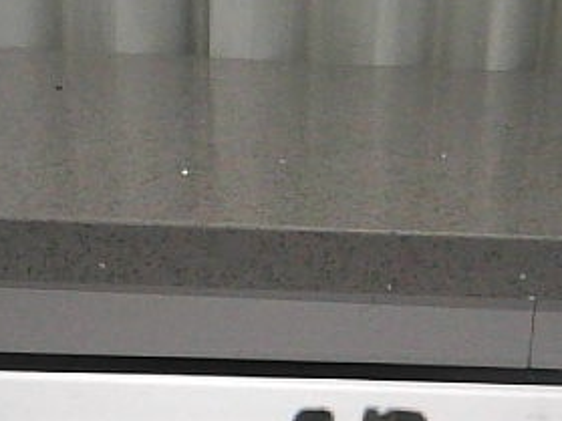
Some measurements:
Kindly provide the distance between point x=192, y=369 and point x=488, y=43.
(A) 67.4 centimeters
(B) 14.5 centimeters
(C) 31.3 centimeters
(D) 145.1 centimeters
(A)
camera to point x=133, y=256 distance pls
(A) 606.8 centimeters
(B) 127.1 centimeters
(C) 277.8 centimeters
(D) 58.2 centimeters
(D)
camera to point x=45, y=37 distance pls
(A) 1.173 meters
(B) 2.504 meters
(A)
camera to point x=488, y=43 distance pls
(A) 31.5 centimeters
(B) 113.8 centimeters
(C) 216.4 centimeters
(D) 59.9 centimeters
(B)
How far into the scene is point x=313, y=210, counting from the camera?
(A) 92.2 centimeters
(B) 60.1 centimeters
(B)
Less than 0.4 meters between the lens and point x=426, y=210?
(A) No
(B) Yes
(A)
